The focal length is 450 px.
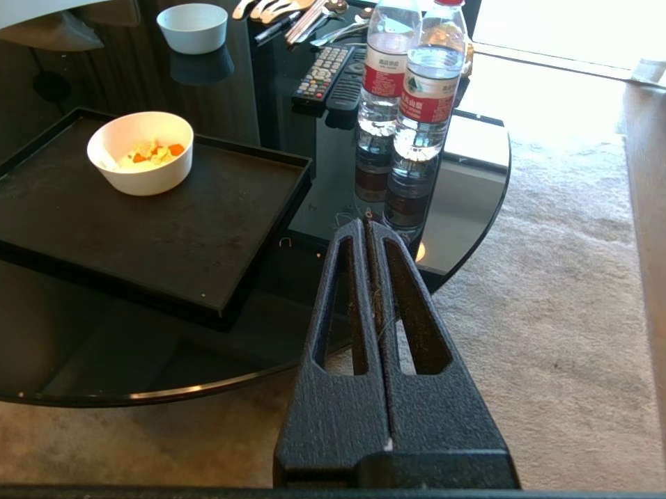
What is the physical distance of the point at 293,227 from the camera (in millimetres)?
517

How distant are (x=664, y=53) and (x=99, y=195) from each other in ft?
6.323

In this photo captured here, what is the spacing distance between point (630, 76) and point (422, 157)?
1596mm

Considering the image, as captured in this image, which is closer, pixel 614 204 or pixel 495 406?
pixel 495 406

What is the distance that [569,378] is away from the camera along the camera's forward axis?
0.887 meters

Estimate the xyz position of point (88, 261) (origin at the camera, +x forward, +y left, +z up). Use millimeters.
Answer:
(465, 255, -13)

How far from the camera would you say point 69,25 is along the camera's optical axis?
2.794 feet

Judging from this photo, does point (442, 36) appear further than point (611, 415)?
No

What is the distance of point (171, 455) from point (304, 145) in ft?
1.842

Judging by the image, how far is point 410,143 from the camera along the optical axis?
22.85 inches

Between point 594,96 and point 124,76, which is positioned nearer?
point 124,76

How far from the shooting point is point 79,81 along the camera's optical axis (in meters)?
0.721

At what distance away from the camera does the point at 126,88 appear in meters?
0.714

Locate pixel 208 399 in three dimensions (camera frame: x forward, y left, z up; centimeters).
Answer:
(81.9, 22.8, -27.6)

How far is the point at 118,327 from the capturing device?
1.381 feet

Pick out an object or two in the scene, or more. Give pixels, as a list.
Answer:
- water bottles (415, 75)

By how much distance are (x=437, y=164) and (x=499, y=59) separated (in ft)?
4.669

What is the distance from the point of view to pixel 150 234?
492 mm
